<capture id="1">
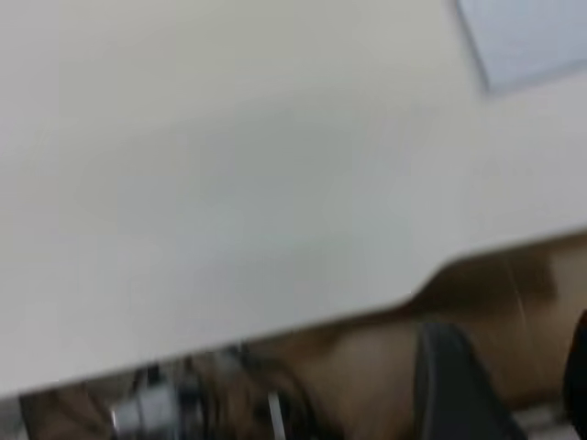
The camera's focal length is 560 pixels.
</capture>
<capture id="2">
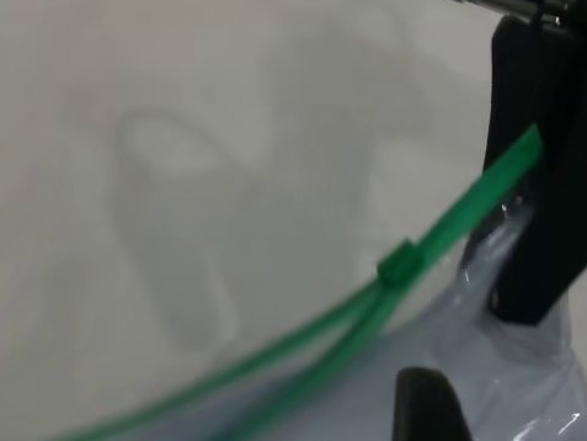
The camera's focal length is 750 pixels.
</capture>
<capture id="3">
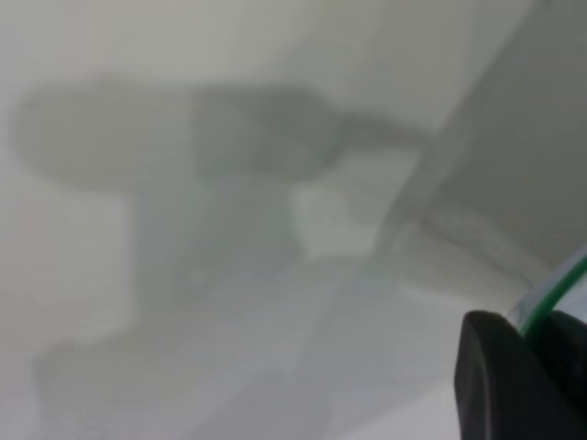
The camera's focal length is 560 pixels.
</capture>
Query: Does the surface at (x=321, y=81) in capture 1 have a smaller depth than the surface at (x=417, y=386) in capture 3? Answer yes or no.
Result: no
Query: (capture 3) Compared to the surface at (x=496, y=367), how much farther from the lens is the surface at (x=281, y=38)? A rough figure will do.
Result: 7 cm
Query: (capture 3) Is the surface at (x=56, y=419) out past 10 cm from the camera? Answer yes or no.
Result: yes
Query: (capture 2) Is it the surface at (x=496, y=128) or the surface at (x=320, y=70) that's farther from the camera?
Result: the surface at (x=320, y=70)
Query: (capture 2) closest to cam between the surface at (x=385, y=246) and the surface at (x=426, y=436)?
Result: the surface at (x=426, y=436)
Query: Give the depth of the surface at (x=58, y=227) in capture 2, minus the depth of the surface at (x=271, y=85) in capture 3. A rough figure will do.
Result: 16 cm
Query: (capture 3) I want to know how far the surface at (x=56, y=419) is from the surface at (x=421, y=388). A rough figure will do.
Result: 12 cm
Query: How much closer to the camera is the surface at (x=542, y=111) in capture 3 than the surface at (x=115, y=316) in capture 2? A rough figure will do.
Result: 13 cm
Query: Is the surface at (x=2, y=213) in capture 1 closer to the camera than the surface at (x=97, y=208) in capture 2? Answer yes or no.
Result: no
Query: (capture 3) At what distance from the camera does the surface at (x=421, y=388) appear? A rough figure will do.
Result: 20 cm
